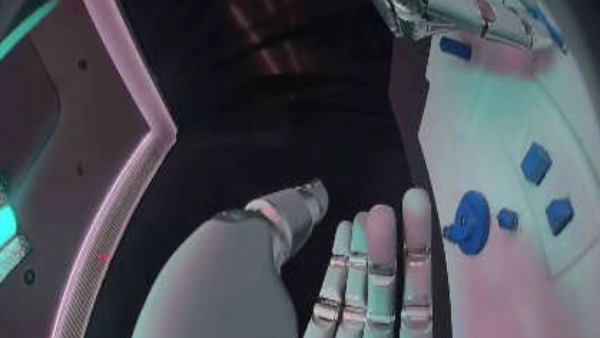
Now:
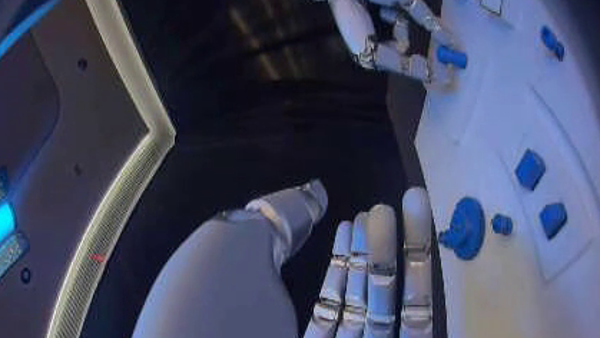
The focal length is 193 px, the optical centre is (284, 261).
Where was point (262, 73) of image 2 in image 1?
[263, 68]
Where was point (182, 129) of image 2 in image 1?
[183, 127]
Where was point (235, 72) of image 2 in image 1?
[235, 69]
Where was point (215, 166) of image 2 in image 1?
[216, 164]
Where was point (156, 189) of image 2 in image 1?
[158, 188]
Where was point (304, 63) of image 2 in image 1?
[304, 59]
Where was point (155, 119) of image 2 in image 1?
[156, 117]
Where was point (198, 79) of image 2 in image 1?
[198, 77]
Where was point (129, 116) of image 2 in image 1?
[130, 115]
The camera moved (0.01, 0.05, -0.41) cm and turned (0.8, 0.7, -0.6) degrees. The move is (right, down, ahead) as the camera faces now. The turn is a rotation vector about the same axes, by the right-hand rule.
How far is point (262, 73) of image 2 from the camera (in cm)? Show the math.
Same point in image 1: (263, 68)
Lens distortion: small
Without the rotation = (263, 68) rotated by (-0.8, -0.7, 0.6) degrees = (263, 73)
Shift in x = 263 - 262 = 1 px, too small to triangulate
Depth ≈ 81.3 cm
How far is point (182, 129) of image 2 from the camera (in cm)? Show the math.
Same point in image 1: (183, 127)
Lens distortion: too large to triangulate
Depth ≈ 114.7 cm
